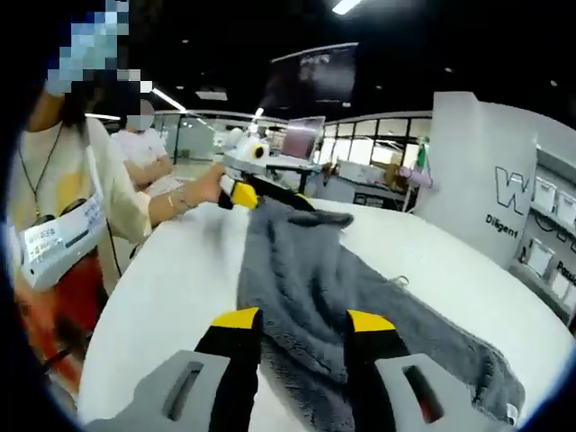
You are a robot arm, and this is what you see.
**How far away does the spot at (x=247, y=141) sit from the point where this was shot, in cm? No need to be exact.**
about 31 centimetres

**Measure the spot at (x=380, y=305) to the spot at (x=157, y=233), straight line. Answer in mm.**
about 396 millimetres

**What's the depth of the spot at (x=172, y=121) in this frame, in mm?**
about 4488 millimetres

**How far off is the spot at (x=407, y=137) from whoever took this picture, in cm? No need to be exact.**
about 327 centimetres

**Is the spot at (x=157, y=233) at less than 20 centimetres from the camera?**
nope

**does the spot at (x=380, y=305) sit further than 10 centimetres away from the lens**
yep

